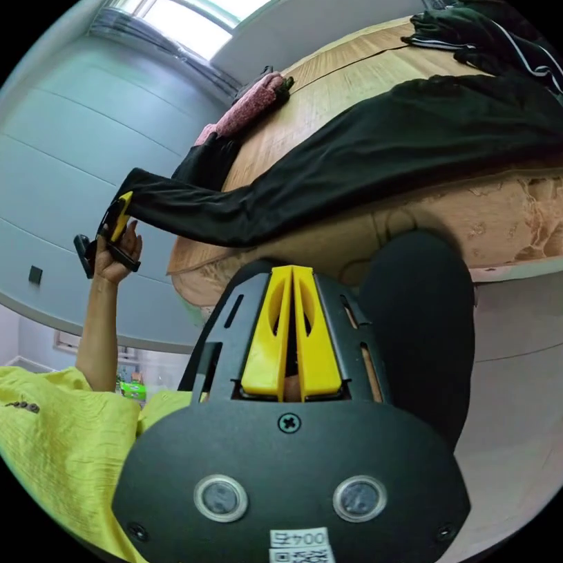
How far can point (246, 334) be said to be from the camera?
0.252ft

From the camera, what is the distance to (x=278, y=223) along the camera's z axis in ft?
1.078

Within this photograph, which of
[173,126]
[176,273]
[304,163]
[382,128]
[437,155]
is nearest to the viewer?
[437,155]

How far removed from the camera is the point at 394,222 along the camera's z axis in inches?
8.95

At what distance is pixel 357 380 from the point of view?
0.194 ft

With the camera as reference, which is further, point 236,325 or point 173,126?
point 173,126

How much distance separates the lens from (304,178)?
12.32 inches

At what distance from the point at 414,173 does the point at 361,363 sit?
0.238 meters

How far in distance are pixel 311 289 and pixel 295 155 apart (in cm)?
37.0

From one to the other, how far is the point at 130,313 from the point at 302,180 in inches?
55.52

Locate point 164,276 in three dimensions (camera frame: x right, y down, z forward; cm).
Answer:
(-88.9, -3.4, 130.9)

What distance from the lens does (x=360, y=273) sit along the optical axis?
0.313 meters

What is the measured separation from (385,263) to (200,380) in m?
0.201

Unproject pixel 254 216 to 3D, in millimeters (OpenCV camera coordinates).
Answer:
(-59, -139, 399)

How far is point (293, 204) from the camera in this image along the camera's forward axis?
1.033 feet

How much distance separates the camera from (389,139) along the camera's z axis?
20.9 cm

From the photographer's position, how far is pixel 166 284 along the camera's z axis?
131.8cm

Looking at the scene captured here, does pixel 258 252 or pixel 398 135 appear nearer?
pixel 398 135

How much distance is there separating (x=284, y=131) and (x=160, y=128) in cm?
162.4

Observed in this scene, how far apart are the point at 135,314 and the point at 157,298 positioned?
0.199 metres

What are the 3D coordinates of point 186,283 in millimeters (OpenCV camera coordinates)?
(-374, 8, 706)

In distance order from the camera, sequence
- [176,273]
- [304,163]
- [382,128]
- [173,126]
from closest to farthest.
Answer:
1. [382,128]
2. [304,163]
3. [176,273]
4. [173,126]

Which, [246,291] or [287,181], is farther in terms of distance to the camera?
[287,181]
